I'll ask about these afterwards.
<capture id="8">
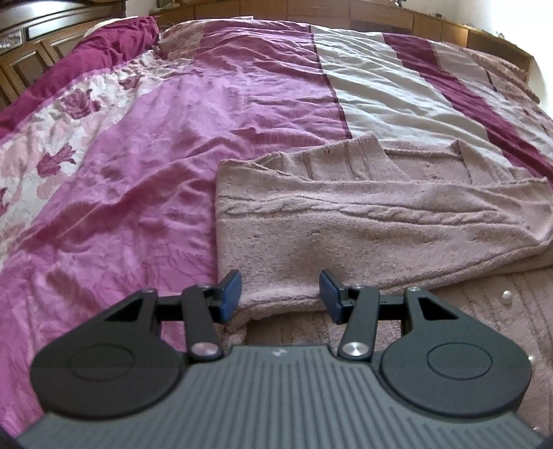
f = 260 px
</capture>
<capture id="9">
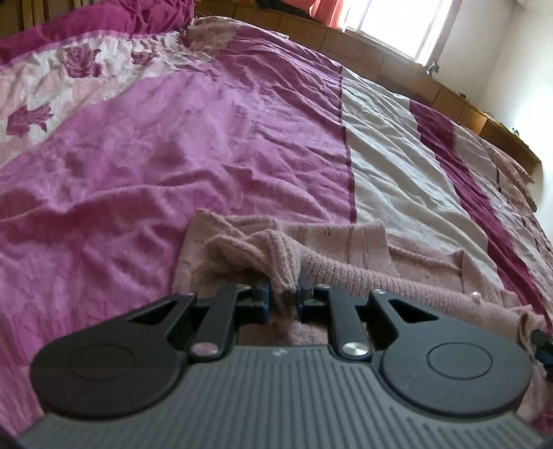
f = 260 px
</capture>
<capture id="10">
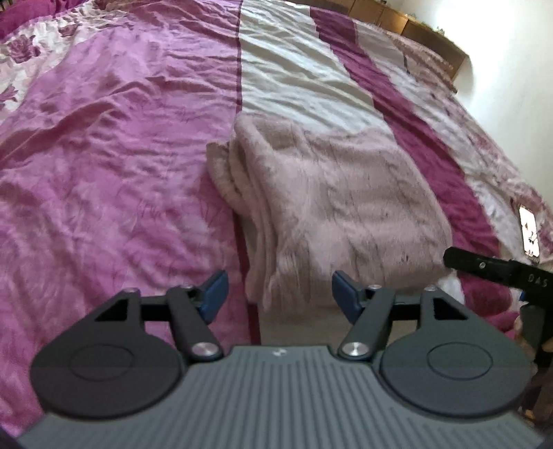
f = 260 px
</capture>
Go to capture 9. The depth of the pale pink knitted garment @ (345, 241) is twenty-five centimetres.
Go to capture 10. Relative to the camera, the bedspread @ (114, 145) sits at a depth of twenty-five centimetres.
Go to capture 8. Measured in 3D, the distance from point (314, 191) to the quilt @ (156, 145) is twenty-four centimetres.
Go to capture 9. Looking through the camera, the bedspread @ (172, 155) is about twenty-six centimetres away.
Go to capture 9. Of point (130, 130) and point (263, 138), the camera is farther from point (263, 138).
